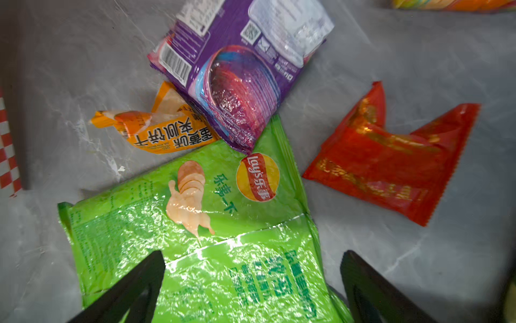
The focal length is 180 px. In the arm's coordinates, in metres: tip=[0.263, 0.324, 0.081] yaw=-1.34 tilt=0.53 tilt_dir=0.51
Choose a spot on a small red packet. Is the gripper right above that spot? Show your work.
Small red packet: pixel (390, 165)
Spot straight below the gripper: (261, 223)
Error right in the picture ≈ 0.091 m
Error up in the picture ≈ 0.044 m
Picture right, in the arm's axes = (cos(yaw), sin(yaw)) = (cos(-1.34), sin(-1.34)) = (0.229, -0.973)
Picture up, in the arm's axes = (-sin(yaw), cos(yaw)) = (0.973, 0.229)
Move = error right · picture right + error up · picture up = 0.091 · (0.229, -0.973) + 0.044 · (0.973, 0.229) = (0.064, -0.078) m
Target = tip + move = (0.263, 0.324) + (0.064, -0.078) = (0.327, 0.246) m
Distance to move = √(0.064² + (-0.078)²) = 0.101 m
Lined up (within 0.02 m)? 0.101 ≥ 0.02, so no
